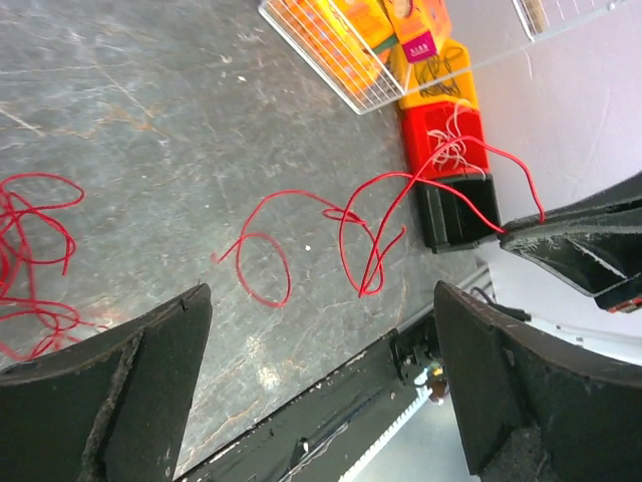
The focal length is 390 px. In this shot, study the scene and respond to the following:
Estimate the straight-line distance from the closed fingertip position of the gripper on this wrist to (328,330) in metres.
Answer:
0.337

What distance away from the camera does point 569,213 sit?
222mm

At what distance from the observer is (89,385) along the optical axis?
0.072 meters

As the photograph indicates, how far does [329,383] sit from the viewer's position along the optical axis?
1.516ft

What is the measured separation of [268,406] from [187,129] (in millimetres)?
284

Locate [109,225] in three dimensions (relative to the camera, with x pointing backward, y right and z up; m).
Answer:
(-0.312, -0.173, 0.013)

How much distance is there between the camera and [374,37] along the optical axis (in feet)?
1.643

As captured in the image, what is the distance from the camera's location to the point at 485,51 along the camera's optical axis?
2.515 ft

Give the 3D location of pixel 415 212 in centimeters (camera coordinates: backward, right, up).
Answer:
(-66.4, 14.9, 5.0)

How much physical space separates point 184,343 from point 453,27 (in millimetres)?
875

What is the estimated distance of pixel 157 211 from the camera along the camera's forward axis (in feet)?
1.122

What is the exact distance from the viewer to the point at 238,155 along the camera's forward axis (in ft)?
1.353

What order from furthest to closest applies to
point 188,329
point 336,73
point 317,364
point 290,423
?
point 336,73, point 317,364, point 290,423, point 188,329

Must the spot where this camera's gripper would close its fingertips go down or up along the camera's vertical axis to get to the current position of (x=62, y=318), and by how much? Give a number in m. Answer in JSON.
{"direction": "down", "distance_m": 0.036}

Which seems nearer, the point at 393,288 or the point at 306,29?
the point at 306,29

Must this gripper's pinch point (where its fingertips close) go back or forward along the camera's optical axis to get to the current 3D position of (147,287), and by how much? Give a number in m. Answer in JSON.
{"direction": "forward", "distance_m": 0.178}

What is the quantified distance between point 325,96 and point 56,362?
507mm

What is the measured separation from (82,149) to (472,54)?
29.33 inches

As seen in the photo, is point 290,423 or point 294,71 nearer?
point 290,423

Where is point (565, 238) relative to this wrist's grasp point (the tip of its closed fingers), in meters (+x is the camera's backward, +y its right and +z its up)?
(-0.071, 0.137, 0.021)

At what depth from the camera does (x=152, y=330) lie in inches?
3.88

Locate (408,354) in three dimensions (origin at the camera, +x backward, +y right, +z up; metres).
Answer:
(-0.571, 0.119, -0.164)

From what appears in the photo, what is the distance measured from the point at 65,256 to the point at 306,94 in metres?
0.338

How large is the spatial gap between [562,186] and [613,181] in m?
0.079

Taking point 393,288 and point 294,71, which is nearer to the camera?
point 294,71

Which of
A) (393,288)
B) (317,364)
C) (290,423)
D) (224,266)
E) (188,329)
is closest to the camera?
(188,329)

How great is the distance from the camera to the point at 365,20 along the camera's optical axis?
0.483 metres
